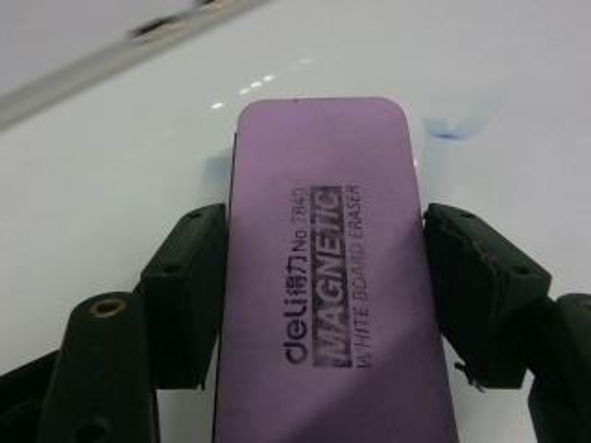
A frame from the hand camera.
Does point (276, 139) or point (192, 259) sit farther from the camera? Answer in JSON. Answer: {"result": "point (276, 139)"}
Does point (26, 274) or point (505, 329) sit farther from the camera? Answer in JSON. Answer: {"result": "point (26, 274)"}
Does point (540, 215) or point (534, 287) sit farther from the camera? Answer in JSON. Answer: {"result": "point (540, 215)"}
What's the distance from my viewpoint to point (422, 342)? [cm] Answer in JSON. Answer: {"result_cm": 8.1}
